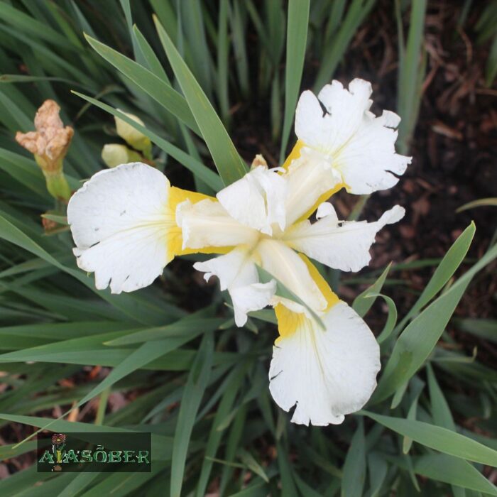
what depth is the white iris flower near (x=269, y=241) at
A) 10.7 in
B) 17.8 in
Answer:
A) 10.7 in
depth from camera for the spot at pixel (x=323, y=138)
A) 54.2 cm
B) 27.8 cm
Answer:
B) 27.8 cm
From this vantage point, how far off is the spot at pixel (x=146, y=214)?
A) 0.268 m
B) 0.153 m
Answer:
A) 0.268 m
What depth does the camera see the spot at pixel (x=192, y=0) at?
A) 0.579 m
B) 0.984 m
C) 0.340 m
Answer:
C) 0.340 m
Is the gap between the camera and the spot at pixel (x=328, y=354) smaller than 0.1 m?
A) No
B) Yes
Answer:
A) No
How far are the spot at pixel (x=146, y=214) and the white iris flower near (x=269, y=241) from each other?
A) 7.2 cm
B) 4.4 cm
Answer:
B) 4.4 cm
